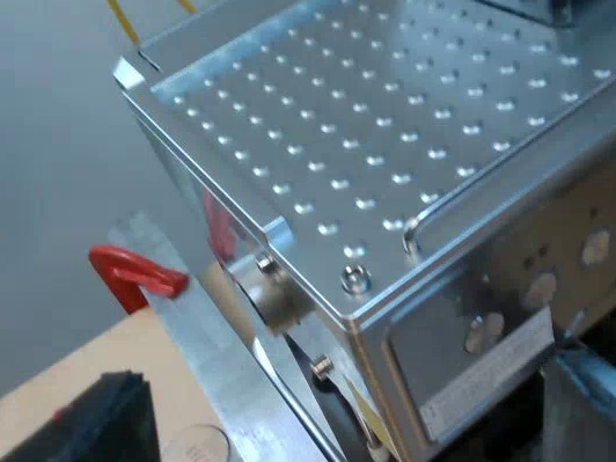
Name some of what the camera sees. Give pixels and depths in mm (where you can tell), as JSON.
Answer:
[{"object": "espresso machine", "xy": [423, 132], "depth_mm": 288}, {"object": "measuring glass", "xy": [197, 456]}]

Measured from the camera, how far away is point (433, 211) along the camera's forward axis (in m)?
0.244

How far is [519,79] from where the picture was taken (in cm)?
29.4

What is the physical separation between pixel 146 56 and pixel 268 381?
28.2 cm

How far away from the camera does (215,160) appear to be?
31.3cm

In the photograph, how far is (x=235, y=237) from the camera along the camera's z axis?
1.041 feet

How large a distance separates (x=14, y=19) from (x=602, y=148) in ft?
2.704

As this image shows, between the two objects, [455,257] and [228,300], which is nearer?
[455,257]

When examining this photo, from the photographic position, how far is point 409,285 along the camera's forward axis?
0.771ft

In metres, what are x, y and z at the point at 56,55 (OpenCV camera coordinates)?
(-0.323, -0.226, 0.933)

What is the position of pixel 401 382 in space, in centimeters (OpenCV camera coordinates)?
(3.4, 5.5, 25.3)

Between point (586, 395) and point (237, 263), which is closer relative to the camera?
point (586, 395)

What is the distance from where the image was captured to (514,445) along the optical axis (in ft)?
1.508

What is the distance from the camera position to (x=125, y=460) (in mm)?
99

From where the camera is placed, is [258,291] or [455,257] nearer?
[455,257]

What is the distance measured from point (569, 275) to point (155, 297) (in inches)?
18.71

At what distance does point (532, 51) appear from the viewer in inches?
12.00

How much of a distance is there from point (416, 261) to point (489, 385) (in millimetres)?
77
